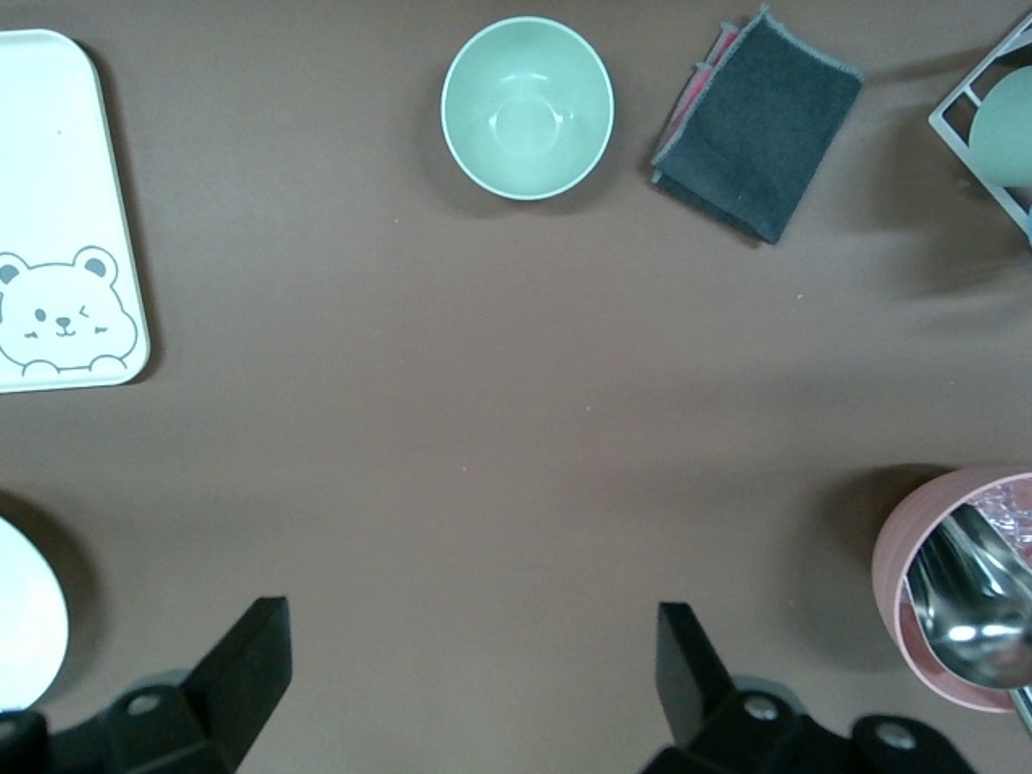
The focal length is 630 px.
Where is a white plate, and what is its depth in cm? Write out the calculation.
Pixel: (73, 329)
Opposite edges: (74, 44), (74, 386)
Apparent span = 386 - 44 = 342 px
Actual span ~ 26.4 cm
Depth = focal length * actual span / apparent span = 630 * 26.4 / 342 = 48.6 cm
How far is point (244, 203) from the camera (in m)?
0.49
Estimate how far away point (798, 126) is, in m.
0.47
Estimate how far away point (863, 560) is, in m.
0.56
